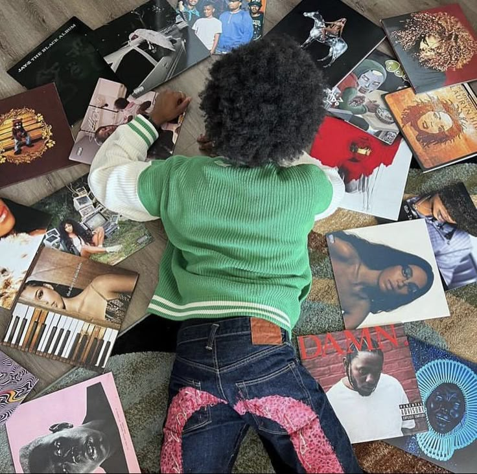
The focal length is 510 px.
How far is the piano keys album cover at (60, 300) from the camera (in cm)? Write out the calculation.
Edge pixels: (17, 291), (121, 326)
Physical size ≈ 20.6 cm
Size in the image = √((121 - 17)² + (326 - 291)²) = 110 px
Depth = focal length × physical size / size in the image = 510 × 20.6 / 110 = 95.5 cm
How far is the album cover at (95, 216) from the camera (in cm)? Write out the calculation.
Edge pixels: (48, 196), (125, 259)
Physical size ≈ 19.3 cm
Size in the image = √((125 - 48)² + (259 - 196)²) = 99 px
Depth = focal length × physical size / size in the image = 510 × 19.3 / 99 = 99.4 cm
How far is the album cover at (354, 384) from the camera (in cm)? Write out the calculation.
Edge pixels: (350, 329), (376, 440)
Physical size ≈ 21.4 cm
Size in the image = √((376 - 350)² + (440 - 329)²) = 114 px
Depth = focal length × physical size / size in the image = 510 × 21.4 / 114 = 95.7 cm
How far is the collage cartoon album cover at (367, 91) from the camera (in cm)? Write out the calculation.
Edge pixels: (327, 93), (399, 131)
Physical size ≈ 16.9 cm
Size in the image = √((399 - 327)² + (131 - 93)²) = 81 px
Depth = focal length × physical size / size in the image = 510 × 16.9 / 81 = 106.4 cm
